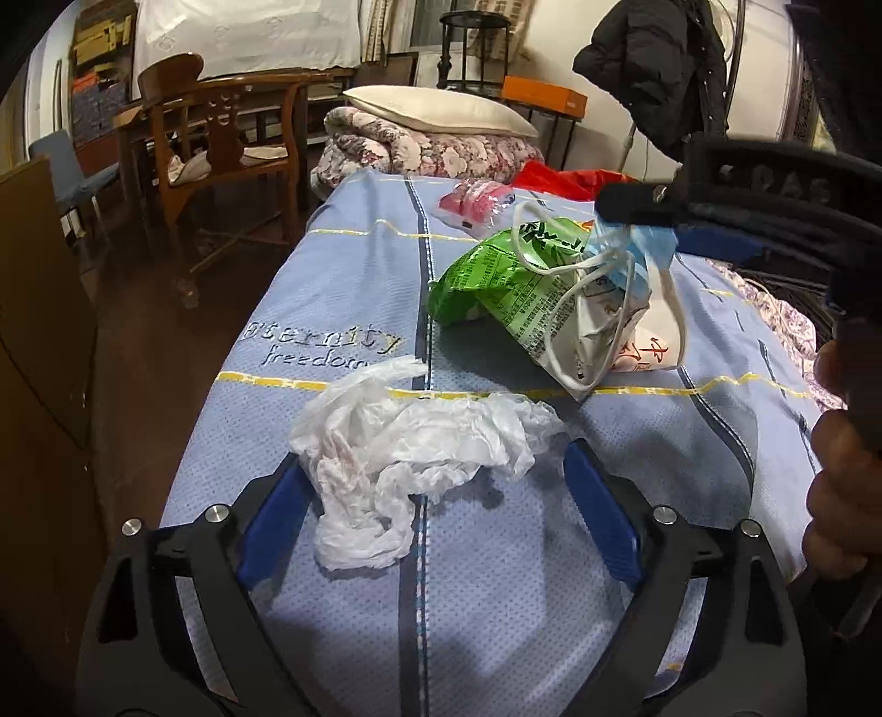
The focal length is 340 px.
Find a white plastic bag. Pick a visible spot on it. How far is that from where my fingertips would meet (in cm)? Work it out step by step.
Where the fingertips would meet: pixel (441, 441), depth ≈ 13.1 cm
White plastic bag: pixel (372, 449), depth ≈ 10.9 cm
Forward = object depth − fingertip depth = 10.9 − 13.1 = -2.2 cm
Right of the fingertips ≈ -2.3 cm
Down from the fingertips ≈ -0.2 cm
Total distance = √(forward² + right² + down²) = √((-2.2)² + (-2.3)² + (-0.2)²) = 3.2 cm
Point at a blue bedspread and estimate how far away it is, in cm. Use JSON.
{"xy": [503, 606], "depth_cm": 8.6}
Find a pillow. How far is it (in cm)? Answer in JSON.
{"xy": [418, 108], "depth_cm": 83.0}
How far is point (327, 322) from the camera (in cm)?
17.4
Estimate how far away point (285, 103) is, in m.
0.657
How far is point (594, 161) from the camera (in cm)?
134.6
